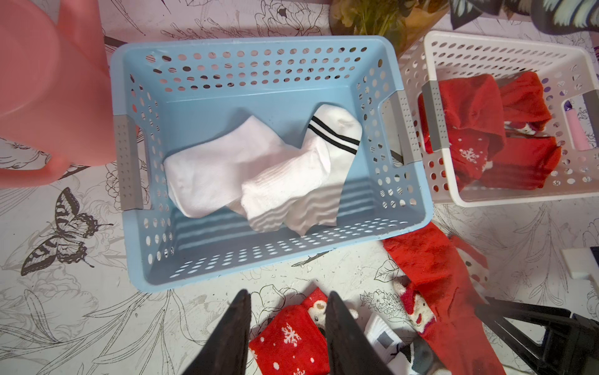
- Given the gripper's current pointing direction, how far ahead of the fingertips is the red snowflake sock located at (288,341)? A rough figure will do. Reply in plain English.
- In the gripper's forward direction, the gap from the tips to the red snowflake sock located at (288,341) measures 7 cm.
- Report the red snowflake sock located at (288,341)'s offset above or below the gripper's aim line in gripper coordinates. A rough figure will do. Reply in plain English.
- In the tool frame, the vertical correction needed to align with the red snowflake sock located at (288,341) is 17 cm down.
